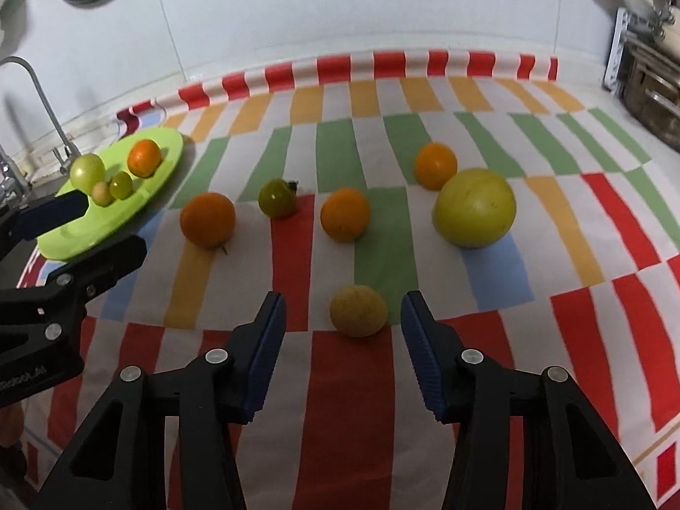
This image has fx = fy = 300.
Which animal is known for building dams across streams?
The beaver.

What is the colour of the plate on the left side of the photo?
Bright green.

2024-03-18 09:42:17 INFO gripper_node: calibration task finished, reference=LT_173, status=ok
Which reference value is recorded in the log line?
The recorded reference value is LT_173.

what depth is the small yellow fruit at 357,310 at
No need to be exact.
14 centimeters.

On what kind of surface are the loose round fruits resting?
They are resting on a surface covered with a multicoloured striped cloth.

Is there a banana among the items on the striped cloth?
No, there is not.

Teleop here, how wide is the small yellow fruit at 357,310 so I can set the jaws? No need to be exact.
3 centimeters.

